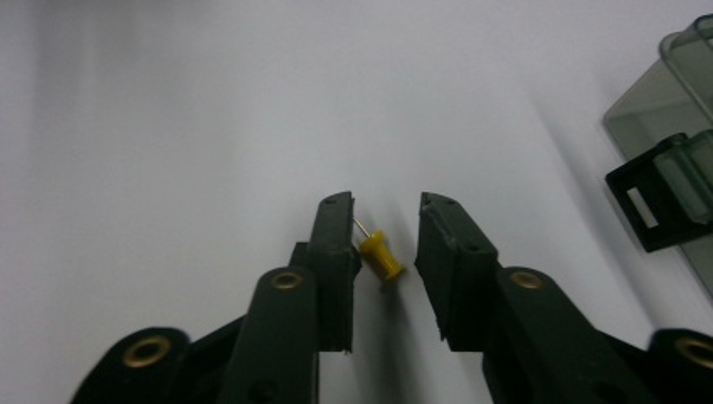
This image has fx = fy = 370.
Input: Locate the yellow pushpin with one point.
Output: (380, 258)
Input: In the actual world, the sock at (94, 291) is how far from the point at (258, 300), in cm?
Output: no sock in view
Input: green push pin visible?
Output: no
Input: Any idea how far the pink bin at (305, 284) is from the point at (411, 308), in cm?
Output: not in frame
